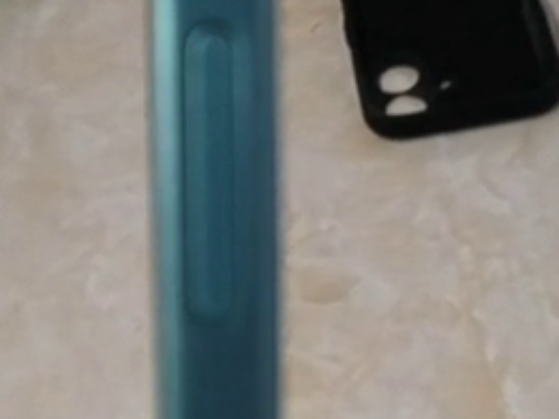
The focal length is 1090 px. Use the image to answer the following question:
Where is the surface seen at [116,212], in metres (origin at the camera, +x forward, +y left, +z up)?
(0.404, 0.061, -0.001)

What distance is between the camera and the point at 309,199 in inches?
15.37

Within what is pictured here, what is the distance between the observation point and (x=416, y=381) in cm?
33.3

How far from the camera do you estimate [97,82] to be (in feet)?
1.499

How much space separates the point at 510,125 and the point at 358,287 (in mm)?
89

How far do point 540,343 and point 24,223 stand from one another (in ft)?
0.646

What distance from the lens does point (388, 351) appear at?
0.342 metres

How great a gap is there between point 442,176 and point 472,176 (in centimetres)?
1.1

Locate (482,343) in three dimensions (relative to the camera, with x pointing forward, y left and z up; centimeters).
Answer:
(33.8, -6.4, -4.2)

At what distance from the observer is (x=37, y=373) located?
1.185 ft

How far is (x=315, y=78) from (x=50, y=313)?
14.2 centimetres

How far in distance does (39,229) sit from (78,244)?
0.019 metres

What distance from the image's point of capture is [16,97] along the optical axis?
46.1 centimetres

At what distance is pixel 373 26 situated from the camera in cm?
44.0

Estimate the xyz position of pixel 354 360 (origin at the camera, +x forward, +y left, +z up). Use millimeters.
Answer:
(343, -24, -47)

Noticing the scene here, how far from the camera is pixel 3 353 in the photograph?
0.369 m

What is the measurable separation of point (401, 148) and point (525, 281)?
7.5 cm

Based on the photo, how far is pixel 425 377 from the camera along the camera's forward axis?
0.334 meters
